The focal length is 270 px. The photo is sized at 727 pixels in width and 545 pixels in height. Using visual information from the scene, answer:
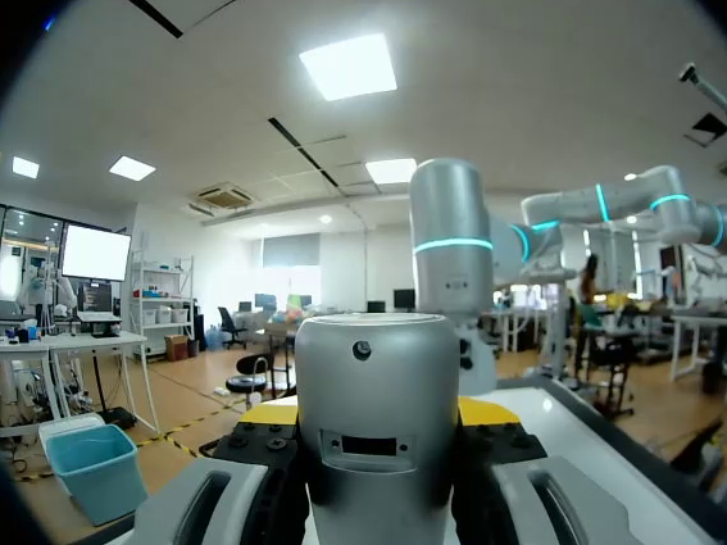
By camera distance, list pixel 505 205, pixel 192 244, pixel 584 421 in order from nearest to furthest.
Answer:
pixel 584 421, pixel 505 205, pixel 192 244

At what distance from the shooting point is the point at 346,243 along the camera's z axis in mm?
5107

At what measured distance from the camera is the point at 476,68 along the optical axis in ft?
4.802

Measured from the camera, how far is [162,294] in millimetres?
3532

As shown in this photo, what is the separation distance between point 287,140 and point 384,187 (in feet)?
5.753

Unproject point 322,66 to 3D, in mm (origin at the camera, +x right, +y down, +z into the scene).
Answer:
(-317, -1441, 1481)

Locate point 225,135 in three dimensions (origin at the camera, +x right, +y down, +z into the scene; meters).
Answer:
(-1.430, -1.396, 2.254)

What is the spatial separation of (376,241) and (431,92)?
331.4cm

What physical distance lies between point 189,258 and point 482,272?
17.285 feet

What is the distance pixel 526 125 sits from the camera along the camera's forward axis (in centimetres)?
201.4

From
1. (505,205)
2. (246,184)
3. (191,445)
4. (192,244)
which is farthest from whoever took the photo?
(192,244)

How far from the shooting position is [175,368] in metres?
2.916

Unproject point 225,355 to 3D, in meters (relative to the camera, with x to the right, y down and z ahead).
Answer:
(-2.374, 1.379, 4.036)

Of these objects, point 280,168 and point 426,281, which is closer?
point 426,281

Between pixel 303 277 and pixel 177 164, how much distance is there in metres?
3.182

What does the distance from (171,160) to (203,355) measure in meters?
3.086

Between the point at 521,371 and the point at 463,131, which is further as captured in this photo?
the point at 521,371

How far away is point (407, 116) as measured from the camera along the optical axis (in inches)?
86.20

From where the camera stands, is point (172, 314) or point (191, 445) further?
point (172, 314)

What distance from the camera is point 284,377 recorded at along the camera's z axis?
271.3cm

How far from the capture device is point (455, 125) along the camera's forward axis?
7.371 feet

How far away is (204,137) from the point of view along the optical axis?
7.246 ft

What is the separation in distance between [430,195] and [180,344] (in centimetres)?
454.7
